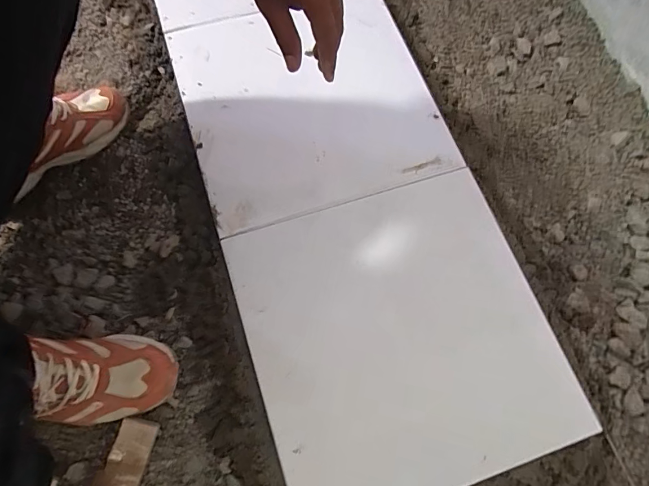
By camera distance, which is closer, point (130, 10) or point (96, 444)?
point (96, 444)

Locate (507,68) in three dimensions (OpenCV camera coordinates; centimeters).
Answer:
(35.7, -34.2, 77.5)

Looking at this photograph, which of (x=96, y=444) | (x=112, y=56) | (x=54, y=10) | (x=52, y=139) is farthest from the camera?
(x=112, y=56)

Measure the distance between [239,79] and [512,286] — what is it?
541 millimetres

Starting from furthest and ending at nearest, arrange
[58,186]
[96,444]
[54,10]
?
[58,186] → [96,444] → [54,10]

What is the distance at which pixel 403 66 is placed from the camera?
0.688 metres

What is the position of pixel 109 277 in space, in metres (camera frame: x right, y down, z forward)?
(-0.333, 0.053, 0.596)

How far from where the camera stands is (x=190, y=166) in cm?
63.4

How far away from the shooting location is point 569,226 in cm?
67.3

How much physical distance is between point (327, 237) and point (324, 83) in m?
0.279

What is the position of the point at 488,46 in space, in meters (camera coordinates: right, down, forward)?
(0.326, -0.394, 0.791)

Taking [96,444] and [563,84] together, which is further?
[563,84]

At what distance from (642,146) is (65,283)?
39.71 inches

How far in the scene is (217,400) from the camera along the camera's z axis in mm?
548

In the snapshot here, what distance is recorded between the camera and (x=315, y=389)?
20.33 inches

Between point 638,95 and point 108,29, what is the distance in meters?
1.009

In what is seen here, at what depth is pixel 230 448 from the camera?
523 mm

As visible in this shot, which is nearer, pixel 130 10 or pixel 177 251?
pixel 177 251

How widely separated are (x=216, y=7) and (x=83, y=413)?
2.294 ft

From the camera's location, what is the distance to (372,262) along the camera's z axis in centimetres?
57.6

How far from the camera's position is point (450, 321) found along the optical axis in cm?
54.5

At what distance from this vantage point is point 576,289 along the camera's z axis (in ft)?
2.084

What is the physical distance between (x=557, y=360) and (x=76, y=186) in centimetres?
77.6
